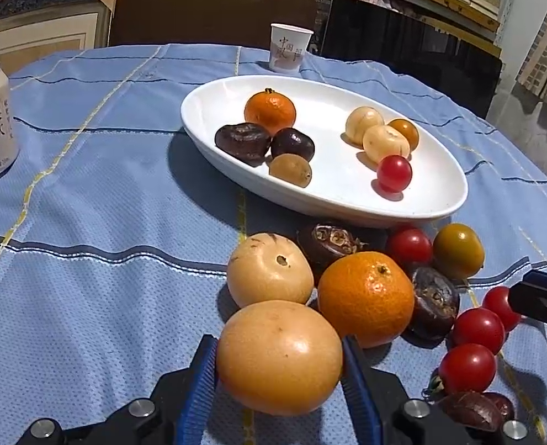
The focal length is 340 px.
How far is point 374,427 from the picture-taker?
6.9 cm

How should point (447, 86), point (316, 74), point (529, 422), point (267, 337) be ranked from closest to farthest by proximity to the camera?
1. point (267, 337)
2. point (529, 422)
3. point (316, 74)
4. point (447, 86)

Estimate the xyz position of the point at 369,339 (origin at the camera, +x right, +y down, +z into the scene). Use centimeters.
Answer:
(4.3, 5.1, 13.9)

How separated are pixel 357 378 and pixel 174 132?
275 mm

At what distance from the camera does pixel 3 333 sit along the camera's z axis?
119 millimetres

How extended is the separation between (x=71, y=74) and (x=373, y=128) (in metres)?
0.439

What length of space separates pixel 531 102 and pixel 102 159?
187.7 centimetres

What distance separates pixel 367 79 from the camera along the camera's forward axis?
62.5 centimetres

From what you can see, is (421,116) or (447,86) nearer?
(421,116)

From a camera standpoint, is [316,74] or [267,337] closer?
[267,337]

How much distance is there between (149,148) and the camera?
272mm

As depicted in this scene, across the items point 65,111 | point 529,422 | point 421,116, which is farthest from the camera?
point 421,116

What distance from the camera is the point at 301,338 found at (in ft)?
0.334

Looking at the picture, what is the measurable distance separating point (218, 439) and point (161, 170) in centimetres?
19.6

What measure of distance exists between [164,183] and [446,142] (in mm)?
404

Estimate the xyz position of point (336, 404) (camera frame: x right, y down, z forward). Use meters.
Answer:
(0.027, 0.078, 0.130)

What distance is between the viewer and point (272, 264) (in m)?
0.150

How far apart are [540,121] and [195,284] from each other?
183.1 cm

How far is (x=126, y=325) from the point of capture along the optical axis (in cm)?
14.1

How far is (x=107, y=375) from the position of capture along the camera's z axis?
0.120m

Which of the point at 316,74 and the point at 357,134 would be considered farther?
the point at 316,74

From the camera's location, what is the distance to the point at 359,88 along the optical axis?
56.7 cm

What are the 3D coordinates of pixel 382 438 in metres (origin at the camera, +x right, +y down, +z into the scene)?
(0.026, 0.050, 0.065)
